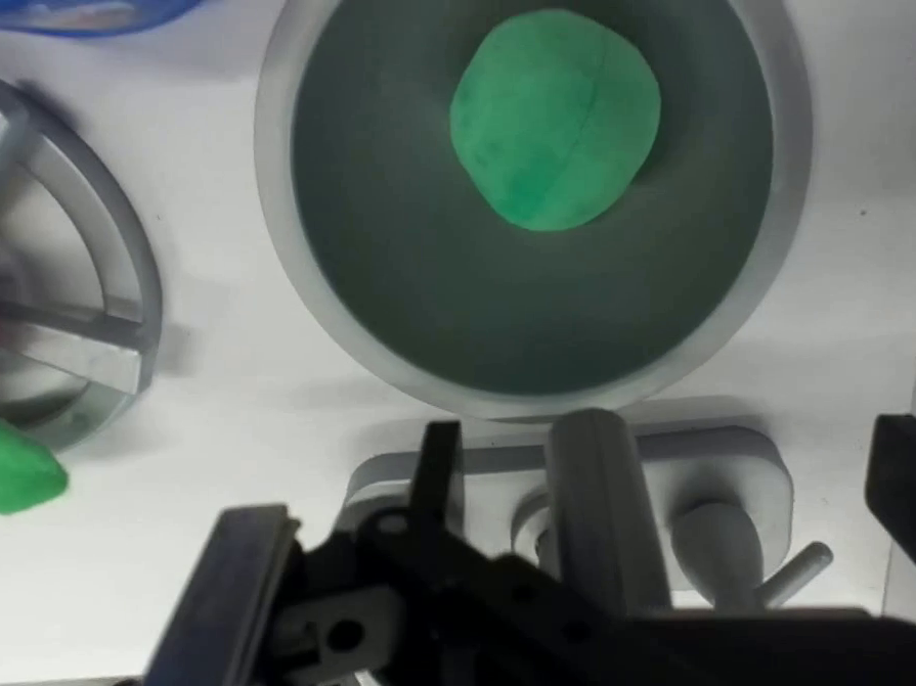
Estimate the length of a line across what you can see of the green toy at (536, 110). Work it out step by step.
True size ≈ 5.8 cm
Endpoints: (466, 67), (636, 173)
Apparent size = sqrt((636 - 466)^2 + (173 - 67)^2) = 200 px
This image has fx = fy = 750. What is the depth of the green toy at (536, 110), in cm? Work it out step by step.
Distance = focal length * true size / apparent size = 750 * 5.8 / 200 = 21.8 cm
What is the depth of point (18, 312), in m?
0.227
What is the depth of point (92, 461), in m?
0.274
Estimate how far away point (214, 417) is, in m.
0.266
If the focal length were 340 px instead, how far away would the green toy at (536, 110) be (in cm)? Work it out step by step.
Distance = focal length * true size / apparent size = 340 * 5.8 / 200 = 9.9 cm
